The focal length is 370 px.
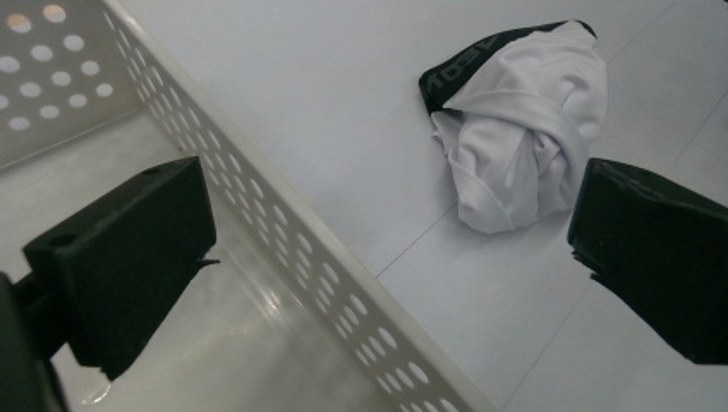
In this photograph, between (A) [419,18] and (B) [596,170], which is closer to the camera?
(B) [596,170]

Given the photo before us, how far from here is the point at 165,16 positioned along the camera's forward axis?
0.938 feet

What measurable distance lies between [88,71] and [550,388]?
0.303 metres

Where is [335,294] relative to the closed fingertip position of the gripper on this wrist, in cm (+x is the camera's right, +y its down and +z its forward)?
(-1.6, 3.9, 3.8)

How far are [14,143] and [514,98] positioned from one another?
27.6 centimetres

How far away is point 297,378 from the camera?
0.180m

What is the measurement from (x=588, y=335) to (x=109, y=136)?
0.309m

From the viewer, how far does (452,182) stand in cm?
25.0

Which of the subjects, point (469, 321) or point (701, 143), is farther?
point (701, 143)

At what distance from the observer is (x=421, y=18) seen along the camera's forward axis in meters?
0.329

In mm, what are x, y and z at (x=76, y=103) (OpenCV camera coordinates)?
(-164, -58, 210)

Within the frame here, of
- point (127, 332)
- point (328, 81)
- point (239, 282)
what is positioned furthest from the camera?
point (328, 81)

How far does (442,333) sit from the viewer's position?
0.202m

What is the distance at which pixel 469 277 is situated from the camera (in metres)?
0.220

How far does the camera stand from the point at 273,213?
150mm

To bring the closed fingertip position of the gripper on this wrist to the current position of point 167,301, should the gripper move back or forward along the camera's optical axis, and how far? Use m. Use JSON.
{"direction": "back", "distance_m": 0.033}

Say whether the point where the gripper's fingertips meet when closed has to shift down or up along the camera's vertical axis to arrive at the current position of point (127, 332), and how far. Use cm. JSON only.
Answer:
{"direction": "down", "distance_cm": 2.7}

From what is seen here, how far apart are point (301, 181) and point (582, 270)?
18.5 centimetres

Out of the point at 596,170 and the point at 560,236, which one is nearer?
the point at 596,170

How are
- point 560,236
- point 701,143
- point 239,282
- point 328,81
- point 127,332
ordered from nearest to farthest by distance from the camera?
point 127,332 < point 239,282 < point 560,236 < point 328,81 < point 701,143

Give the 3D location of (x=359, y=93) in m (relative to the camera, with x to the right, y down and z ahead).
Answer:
(-0.003, -0.084, 0.276)

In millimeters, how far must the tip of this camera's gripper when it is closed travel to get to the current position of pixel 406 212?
129

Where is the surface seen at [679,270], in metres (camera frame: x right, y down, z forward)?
(0.055, 0.011, 0.065)

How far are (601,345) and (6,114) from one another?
34.6cm

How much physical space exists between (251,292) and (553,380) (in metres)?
0.168

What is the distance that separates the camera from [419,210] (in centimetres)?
23.6

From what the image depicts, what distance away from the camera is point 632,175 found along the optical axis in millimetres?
76
